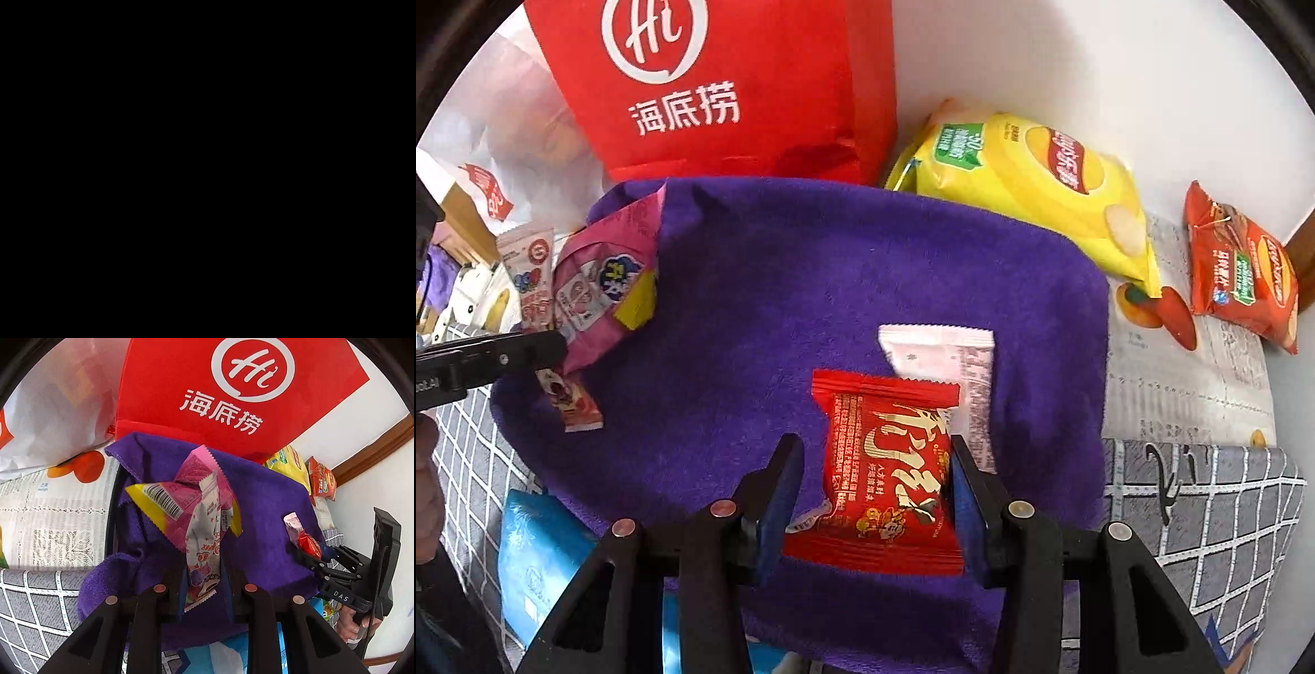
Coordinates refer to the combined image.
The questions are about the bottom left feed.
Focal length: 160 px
<question>Which is the closer of the two, the pink-yellow packet @ 180,503 or the spot at 188,428? Format: JSON</question>
<answer>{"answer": "pink-yellow packet @ 180,503"}</answer>
<question>i need the depth for the white-and-pink snack packet @ 207,544
[centimeters] Format: JSON</question>
<answer>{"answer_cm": 10.5}</answer>
<question>depth check: the purple cloth @ 258,519 vs the spot at 309,454, which is farther
Format: JSON</question>
<answer>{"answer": "spot at 309,454"}</answer>
